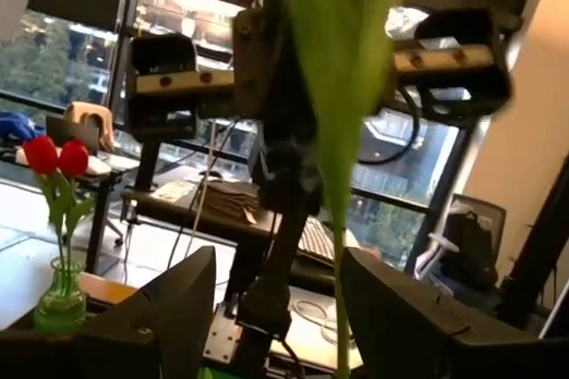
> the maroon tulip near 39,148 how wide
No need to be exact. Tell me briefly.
Close to 3 cm.
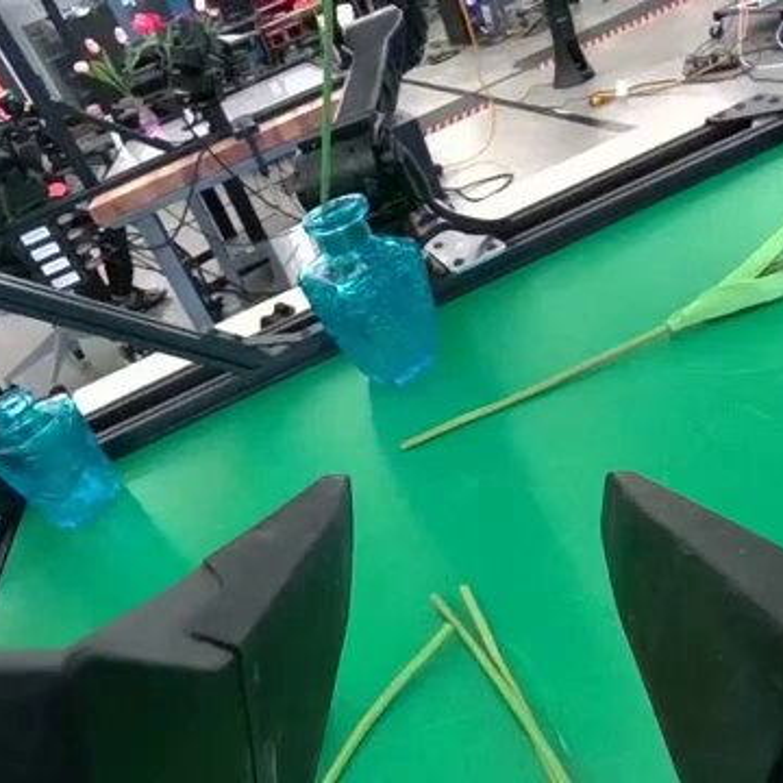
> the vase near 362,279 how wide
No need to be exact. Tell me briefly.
Close to 8 cm.
